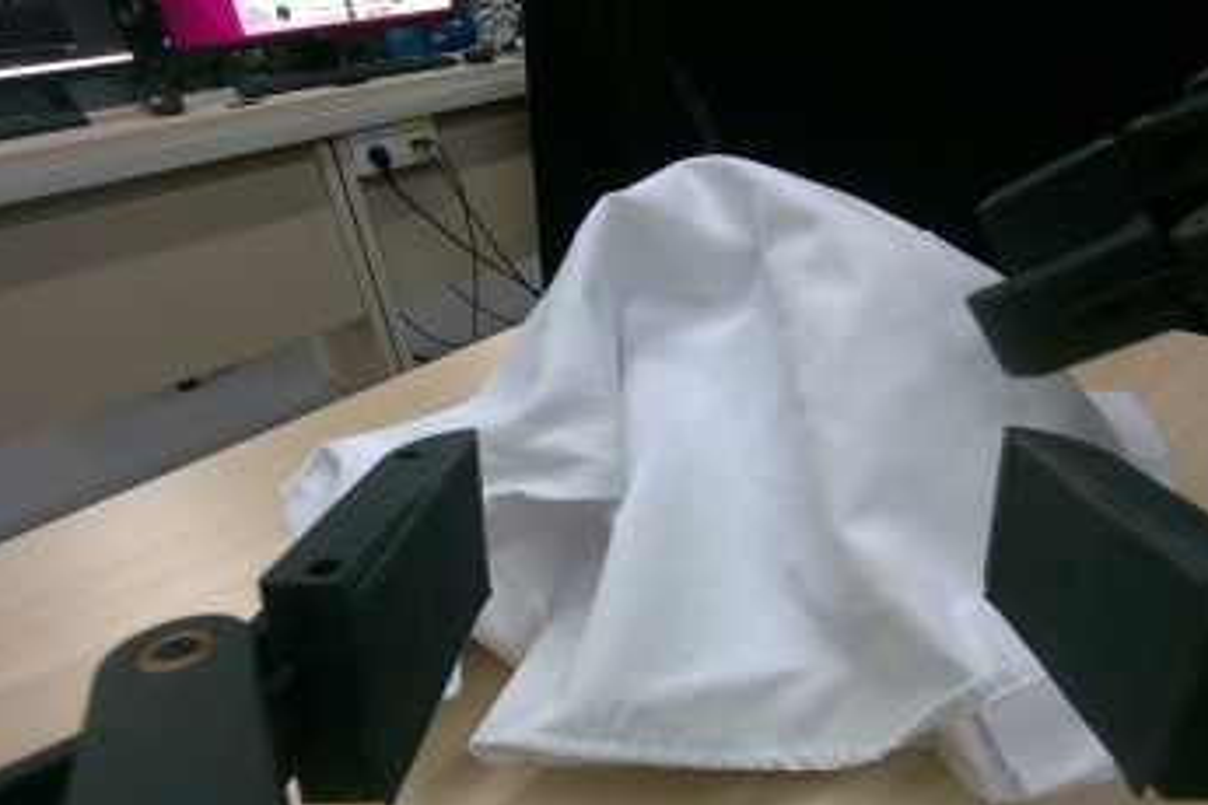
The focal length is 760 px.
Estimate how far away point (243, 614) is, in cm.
28.9
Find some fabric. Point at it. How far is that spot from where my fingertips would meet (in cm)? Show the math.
Where the fingertips would meet: at (743, 471), depth ≈ 11.4 cm
Fabric: at (744, 407), depth ≈ 23.4 cm
Forward = object depth - fingertip depth = 23.4 - 11.4 = 12.0 cm
Right of the fingertips ≈ 1.1 cm
Down from the fingertips ≈ -1.2 cm
Distance = sqrt(forward^2 + right^2 + down^2) = sqrt(12.0^2 + 1.1^2 + (-1.2)^2) = 12.1 cm
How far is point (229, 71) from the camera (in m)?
1.61
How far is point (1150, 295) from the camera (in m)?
0.16
